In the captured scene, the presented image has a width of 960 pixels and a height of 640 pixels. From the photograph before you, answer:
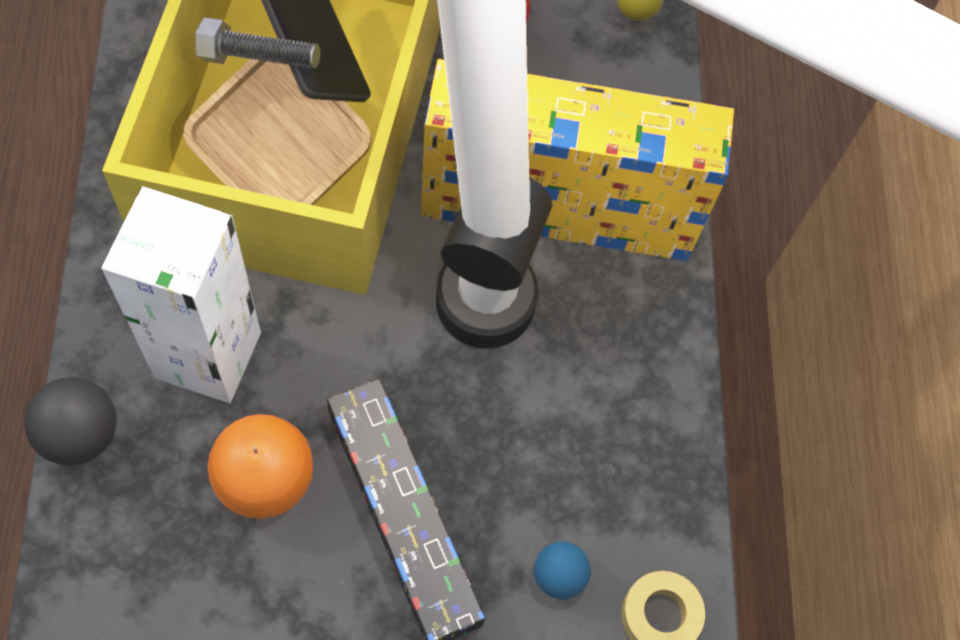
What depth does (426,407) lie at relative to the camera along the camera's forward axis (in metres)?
1.03

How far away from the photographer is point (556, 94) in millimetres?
980

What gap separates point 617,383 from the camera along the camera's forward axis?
3.441ft

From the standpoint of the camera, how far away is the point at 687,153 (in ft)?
3.17

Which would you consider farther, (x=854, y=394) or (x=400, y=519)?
(x=854, y=394)

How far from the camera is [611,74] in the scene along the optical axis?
1.17 meters

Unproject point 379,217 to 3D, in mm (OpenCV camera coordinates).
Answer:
(-81, -83, 1041)

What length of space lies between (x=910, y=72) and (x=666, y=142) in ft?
1.21

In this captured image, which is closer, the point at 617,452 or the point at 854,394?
the point at 617,452

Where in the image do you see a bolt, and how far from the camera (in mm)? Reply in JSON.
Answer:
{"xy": [254, 47], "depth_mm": 1020}

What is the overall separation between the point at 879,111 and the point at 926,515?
17.65 inches

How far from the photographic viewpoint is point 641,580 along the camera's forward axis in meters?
0.97

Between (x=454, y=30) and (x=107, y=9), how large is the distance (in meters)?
0.57

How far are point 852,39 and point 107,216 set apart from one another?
684 millimetres

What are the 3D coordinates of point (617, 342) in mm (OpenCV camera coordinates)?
(114, 19, 1063)

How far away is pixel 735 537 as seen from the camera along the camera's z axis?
1.69 meters

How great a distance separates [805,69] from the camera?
1.99 metres

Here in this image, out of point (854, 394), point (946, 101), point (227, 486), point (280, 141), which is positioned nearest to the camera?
point (946, 101)
